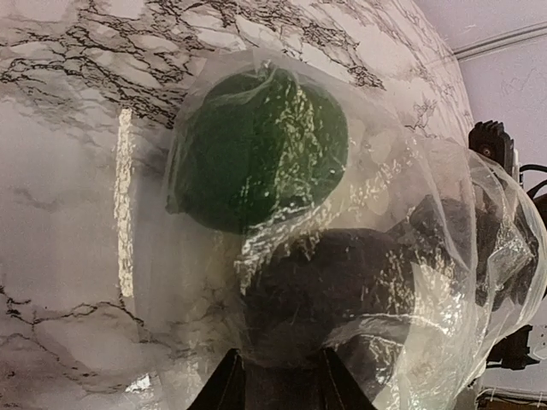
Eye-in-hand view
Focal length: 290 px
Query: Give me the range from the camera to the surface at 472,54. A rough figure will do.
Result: Looks like 0.63 m.
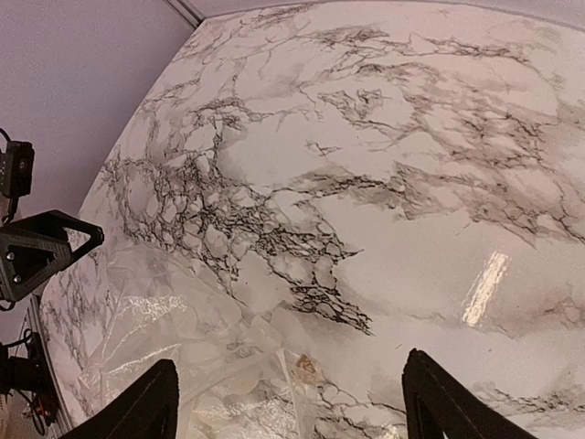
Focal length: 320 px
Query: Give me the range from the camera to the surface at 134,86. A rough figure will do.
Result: Looks like 0.58 m.
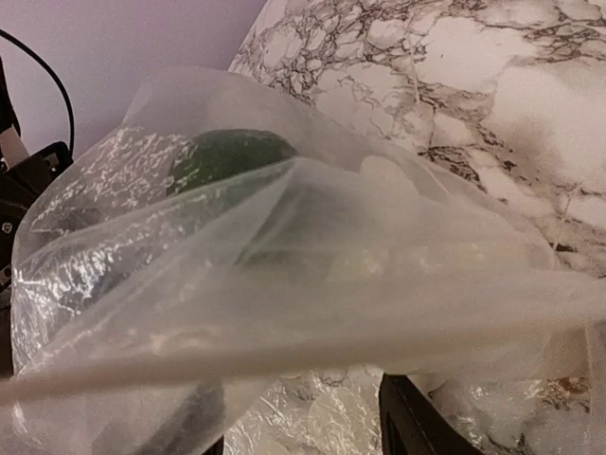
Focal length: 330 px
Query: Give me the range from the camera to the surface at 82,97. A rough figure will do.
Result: Looks like 0.47 m.
